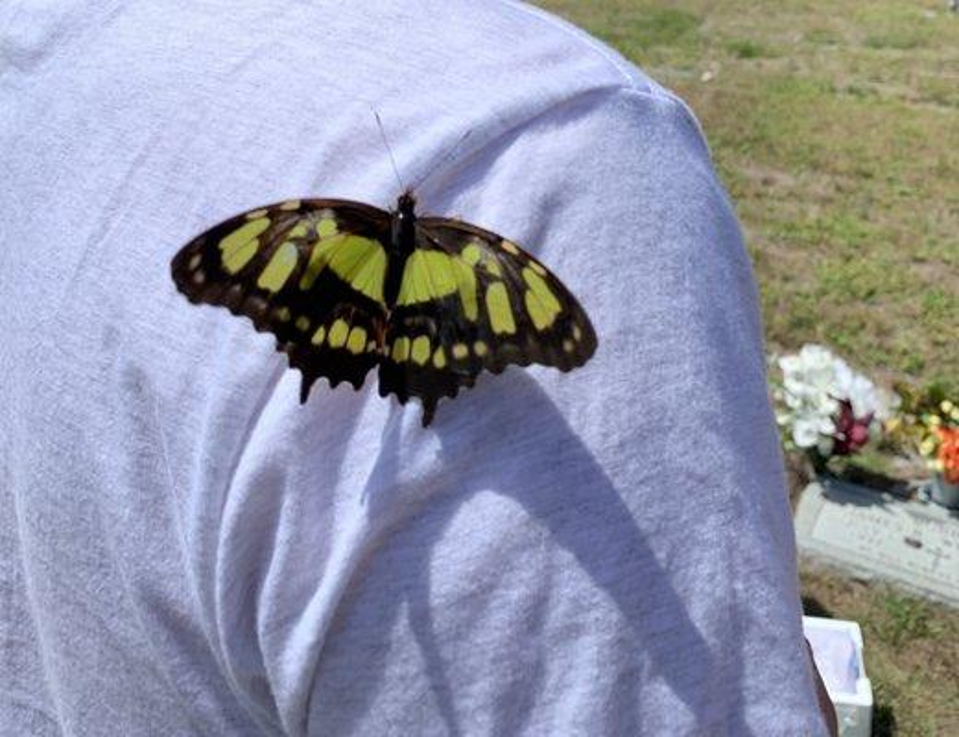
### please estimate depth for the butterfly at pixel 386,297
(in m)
approx. 0.388 meters

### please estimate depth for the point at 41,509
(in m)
approx. 0.414 meters

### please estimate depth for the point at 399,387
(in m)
approx. 0.377 meters

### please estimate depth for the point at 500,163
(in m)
approx. 0.390 meters

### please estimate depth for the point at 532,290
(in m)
approx. 0.378 meters

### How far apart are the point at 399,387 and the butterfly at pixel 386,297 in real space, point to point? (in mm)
approx. 22 millimeters

